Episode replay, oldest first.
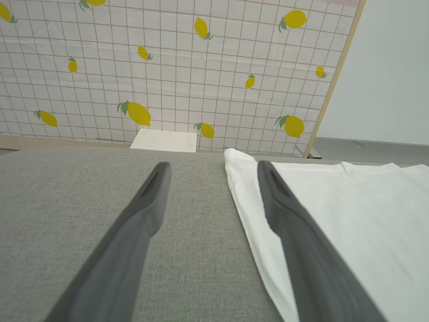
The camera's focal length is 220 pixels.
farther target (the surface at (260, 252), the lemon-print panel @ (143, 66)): The lemon-print panel @ (143, 66)
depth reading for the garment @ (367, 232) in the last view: 9 in
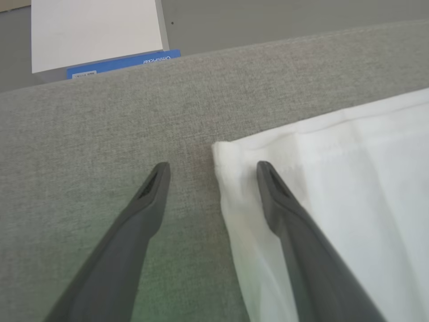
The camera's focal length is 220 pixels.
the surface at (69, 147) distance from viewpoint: 5 in
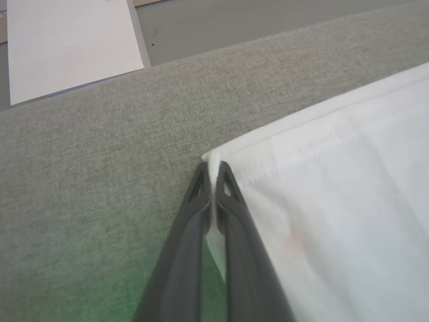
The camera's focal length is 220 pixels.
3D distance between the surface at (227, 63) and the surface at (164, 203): 3 in
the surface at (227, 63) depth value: 4 in
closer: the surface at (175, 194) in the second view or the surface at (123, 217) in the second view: The surface at (123, 217) in the second view
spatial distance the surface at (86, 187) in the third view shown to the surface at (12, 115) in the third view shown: 2 in
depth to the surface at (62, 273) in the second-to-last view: 4 in
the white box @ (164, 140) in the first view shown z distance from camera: 31 in
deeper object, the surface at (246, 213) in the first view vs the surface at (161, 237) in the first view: The surface at (246, 213) in the first view
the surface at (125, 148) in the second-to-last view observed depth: 5 in
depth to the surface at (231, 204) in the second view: 4 in
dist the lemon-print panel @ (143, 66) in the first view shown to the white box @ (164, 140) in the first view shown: 10 in
